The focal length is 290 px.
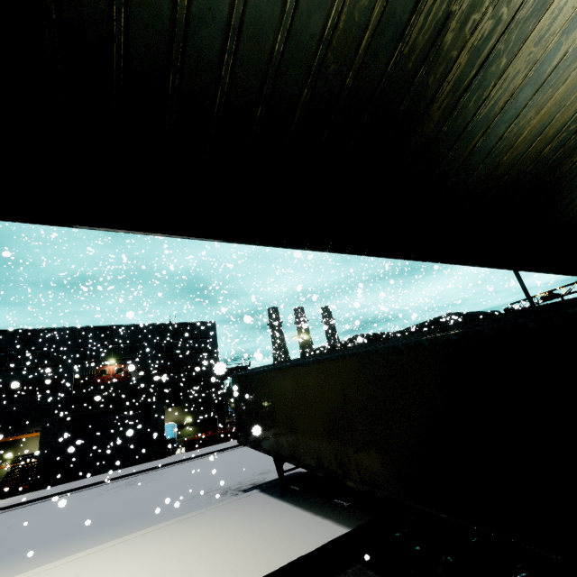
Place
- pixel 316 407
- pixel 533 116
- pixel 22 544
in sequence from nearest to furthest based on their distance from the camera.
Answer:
pixel 533 116 < pixel 316 407 < pixel 22 544

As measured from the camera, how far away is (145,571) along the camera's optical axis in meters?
6.11

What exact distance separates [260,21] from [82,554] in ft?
39.2

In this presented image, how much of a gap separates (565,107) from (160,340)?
3955cm

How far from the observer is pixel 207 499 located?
1147cm

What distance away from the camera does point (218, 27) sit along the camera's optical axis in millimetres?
2736

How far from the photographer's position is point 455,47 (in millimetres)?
3646

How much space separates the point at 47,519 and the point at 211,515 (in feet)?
35.1

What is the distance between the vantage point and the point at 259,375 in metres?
10.3

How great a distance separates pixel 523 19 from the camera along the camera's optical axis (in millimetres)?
3699

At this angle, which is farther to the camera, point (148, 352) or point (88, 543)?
point (148, 352)

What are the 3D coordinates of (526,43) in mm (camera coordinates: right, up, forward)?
(3249, 3347, 3945)

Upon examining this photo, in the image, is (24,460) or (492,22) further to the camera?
(24,460)

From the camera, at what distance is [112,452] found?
24.5 metres

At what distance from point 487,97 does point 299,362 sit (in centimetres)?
668

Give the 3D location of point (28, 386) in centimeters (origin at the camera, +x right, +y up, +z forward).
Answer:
(-2648, -996, 2938)

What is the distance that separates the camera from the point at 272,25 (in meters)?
2.87

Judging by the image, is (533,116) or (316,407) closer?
(533,116)

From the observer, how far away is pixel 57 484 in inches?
865

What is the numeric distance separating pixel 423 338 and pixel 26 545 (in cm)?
1518

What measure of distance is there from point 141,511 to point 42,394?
2657 cm

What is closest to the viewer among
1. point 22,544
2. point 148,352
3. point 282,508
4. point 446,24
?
point 446,24

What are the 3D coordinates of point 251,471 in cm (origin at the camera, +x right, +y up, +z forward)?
(-190, -933, 1466)
